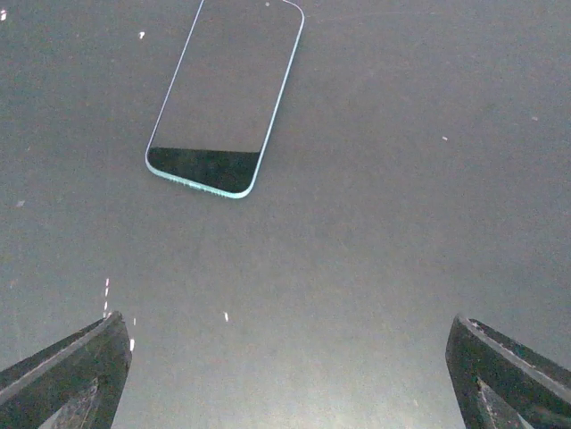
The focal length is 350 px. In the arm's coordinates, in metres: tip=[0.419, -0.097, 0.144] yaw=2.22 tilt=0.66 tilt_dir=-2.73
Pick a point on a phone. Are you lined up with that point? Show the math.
Phone: pixel (217, 115)
Where the gripper would land if it went straight down: (253, 307)
Error right in the image ≈ -0.028 m
Error up in the image ≈ 0.123 m
Image right, in the arm's axes = (cos(yaw), sin(yaw)) = (cos(2.22), sin(2.22)) = (-0.605, 0.797)
Image up, in the arm's axes = (-sin(yaw), cos(yaw)) = (-0.797, -0.605)
Move = error right · image right + error up · image up = -0.028 · (-0.605, 0.797) + 0.123 · (-0.797, -0.605) = (-0.081, -0.097) m
Target = tip + move = (0.419, -0.097) + (-0.081, -0.097) = (0.338, -0.194) m
Length of the move = √((-0.081)² + (-0.097)²) = 0.126 m
Lined up (within 0.02 m)? 0.126 ≥ 0.02, so no
